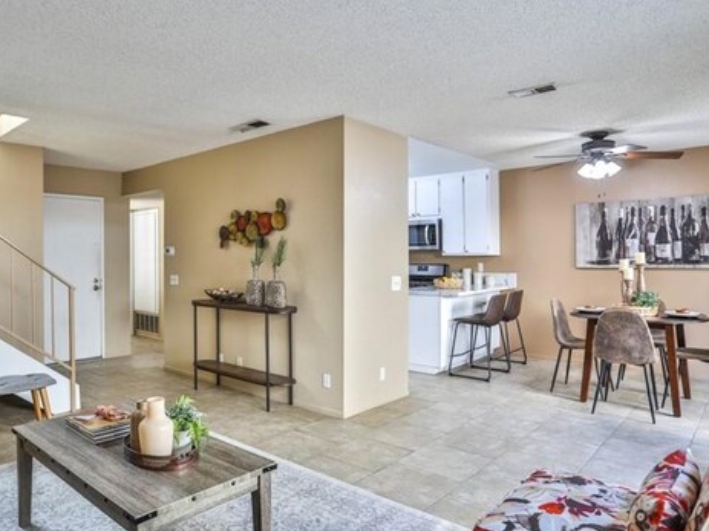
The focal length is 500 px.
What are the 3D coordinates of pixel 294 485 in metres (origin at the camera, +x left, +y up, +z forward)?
(0.36, -1.29, 2.92)

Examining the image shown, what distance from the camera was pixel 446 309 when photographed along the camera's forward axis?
5999 mm

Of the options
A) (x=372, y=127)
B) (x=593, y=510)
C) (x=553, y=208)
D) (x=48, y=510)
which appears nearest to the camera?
(x=593, y=510)

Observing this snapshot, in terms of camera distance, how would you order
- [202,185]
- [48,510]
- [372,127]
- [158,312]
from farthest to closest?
[158,312] > [202,185] > [372,127] > [48,510]

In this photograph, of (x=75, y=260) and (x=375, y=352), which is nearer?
(x=375, y=352)

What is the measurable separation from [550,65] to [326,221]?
1.99 m

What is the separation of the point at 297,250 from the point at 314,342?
33.1 inches

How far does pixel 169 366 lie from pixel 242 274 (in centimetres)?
179

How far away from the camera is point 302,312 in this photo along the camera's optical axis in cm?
451

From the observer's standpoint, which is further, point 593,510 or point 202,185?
point 202,185

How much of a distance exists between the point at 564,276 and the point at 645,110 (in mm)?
2810

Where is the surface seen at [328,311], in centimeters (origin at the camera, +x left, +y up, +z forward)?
(23, -39, 432)

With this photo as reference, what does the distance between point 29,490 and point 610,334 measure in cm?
441

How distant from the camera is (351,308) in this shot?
14.1 feet

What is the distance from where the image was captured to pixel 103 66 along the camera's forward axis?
2.96m

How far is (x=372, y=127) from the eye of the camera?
4.54m

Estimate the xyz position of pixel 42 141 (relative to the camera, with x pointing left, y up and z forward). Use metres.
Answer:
(3.16, 1.25, 4.78)

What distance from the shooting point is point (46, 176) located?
19.2 ft

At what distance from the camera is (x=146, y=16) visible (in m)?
2.37

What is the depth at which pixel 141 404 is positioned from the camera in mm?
1995

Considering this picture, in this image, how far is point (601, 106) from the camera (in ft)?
13.7

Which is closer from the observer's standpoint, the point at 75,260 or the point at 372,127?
the point at 372,127

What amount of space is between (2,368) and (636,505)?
13.8 feet
